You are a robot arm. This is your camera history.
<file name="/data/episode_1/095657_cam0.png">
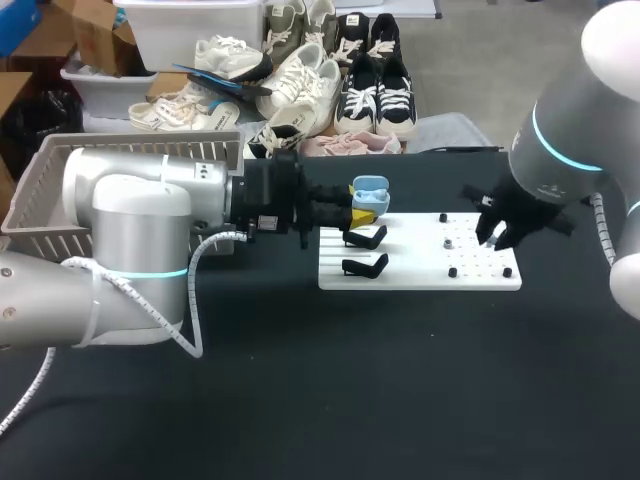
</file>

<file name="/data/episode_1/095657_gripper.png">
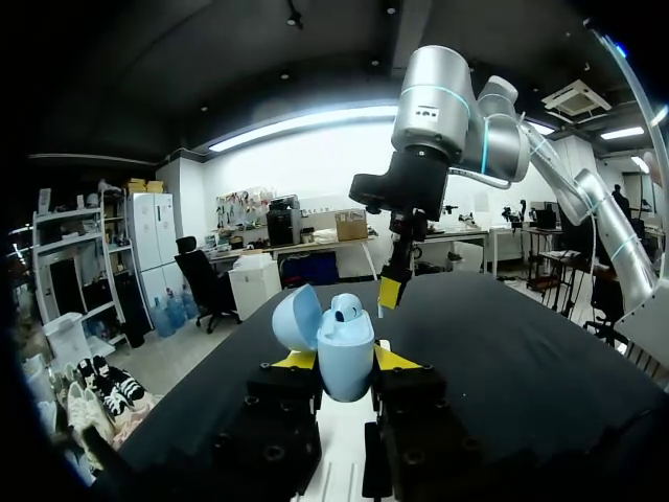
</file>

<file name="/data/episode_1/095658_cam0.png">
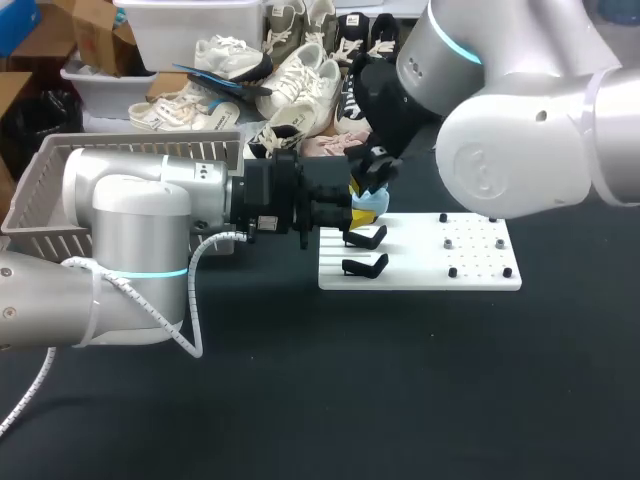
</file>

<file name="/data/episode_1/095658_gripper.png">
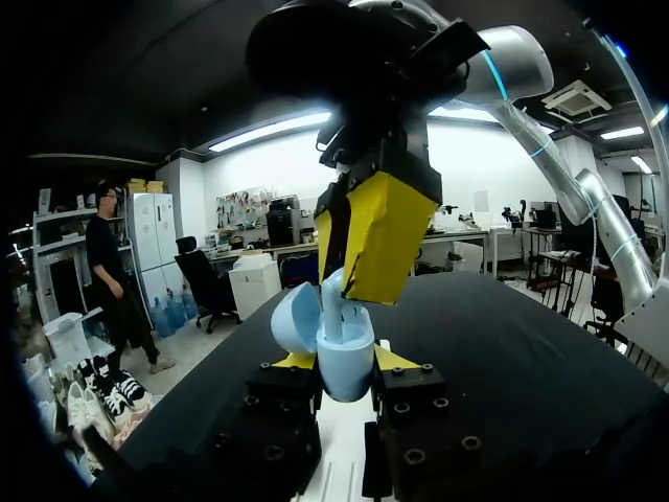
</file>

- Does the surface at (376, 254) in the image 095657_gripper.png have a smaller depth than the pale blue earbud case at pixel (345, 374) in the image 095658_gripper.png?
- no
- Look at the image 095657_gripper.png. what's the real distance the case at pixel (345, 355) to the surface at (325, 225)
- approximately 3.05 m
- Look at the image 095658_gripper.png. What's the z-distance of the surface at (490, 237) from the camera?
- approximately 2.56 m
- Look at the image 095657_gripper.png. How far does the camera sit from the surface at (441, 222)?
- approximately 2.63 m
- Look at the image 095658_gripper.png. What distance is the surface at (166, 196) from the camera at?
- approximately 2.42 m
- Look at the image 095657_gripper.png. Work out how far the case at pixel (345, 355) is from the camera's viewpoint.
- approximately 0.09 m
